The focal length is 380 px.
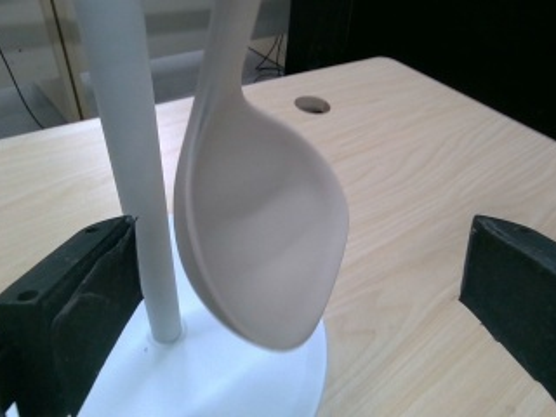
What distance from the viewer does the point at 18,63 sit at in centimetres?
106.4

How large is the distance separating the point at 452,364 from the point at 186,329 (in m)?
0.181

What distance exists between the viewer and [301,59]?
1406 millimetres

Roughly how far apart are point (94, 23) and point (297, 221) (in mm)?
91

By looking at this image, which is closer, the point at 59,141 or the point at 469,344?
the point at 469,344

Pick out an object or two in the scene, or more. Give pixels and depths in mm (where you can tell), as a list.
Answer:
- pole (134, 174): 143 mm
- spoon (261, 235)

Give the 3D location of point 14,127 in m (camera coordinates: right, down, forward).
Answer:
(-0.895, -0.275, 1.231)

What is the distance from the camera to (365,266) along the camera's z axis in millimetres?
311

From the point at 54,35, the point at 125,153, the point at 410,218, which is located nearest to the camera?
the point at 125,153

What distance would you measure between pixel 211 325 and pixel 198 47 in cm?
143.9

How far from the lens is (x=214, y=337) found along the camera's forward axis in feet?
0.777

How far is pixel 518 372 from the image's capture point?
262mm

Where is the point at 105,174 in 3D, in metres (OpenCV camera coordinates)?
(-0.163, -0.032, 0.346)

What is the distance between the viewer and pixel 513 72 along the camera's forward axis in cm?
100.5

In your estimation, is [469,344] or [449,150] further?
[449,150]

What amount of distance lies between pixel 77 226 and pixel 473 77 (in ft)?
3.735

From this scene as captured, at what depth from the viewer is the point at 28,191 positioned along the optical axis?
12.43 inches

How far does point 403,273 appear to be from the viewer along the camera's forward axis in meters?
0.312
